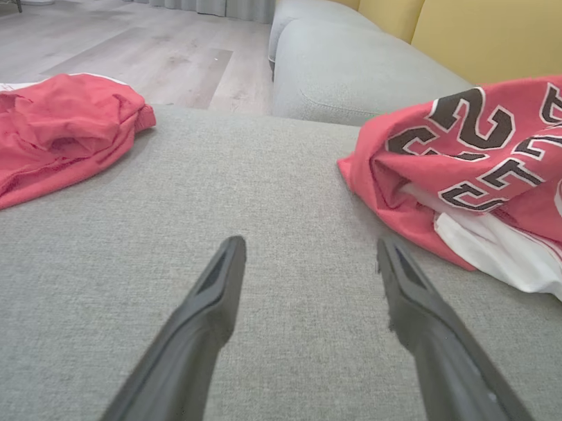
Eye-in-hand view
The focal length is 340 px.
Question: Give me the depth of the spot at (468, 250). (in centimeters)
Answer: approx. 24.3 cm

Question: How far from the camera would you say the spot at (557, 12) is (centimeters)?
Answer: approx. 73.1 cm

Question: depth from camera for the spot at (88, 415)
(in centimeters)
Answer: approx. 16.0 cm

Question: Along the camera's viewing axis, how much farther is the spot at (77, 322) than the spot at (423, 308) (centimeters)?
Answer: approx. 11.9 cm

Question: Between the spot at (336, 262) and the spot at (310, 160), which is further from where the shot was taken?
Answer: the spot at (310, 160)

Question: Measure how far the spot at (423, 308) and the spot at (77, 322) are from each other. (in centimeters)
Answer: approx. 19.1 cm

